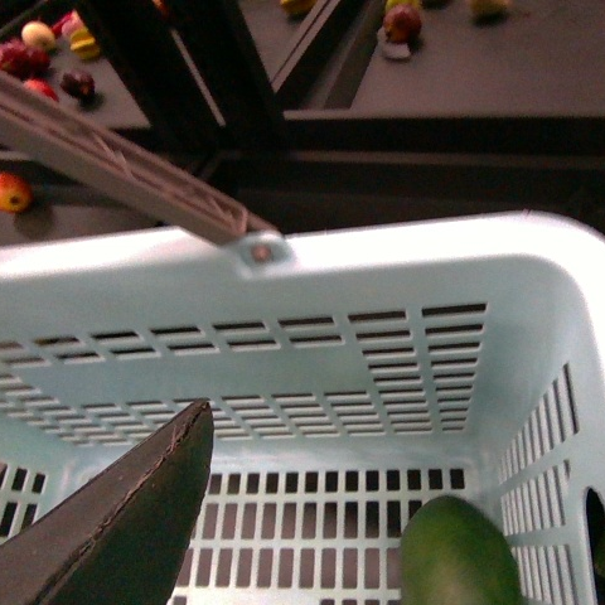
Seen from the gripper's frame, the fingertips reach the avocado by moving 35 mm right, 177 mm down and 89 mm forward.
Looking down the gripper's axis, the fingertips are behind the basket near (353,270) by 86 mm.
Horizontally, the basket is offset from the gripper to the left.
